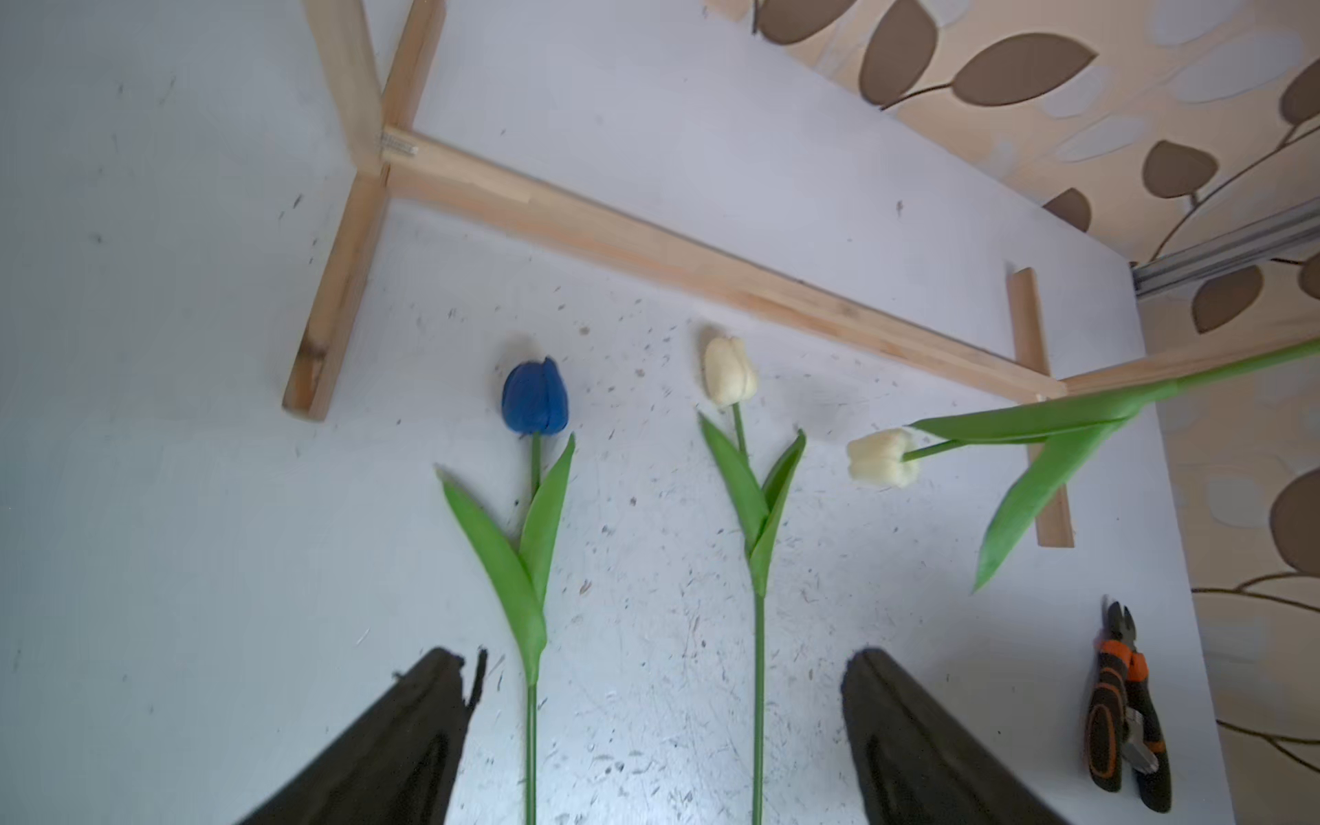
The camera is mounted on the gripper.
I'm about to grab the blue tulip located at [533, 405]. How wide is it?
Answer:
1.4 inches
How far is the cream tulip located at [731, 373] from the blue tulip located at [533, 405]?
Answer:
5.1 inches
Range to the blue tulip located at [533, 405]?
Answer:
10.0 inches
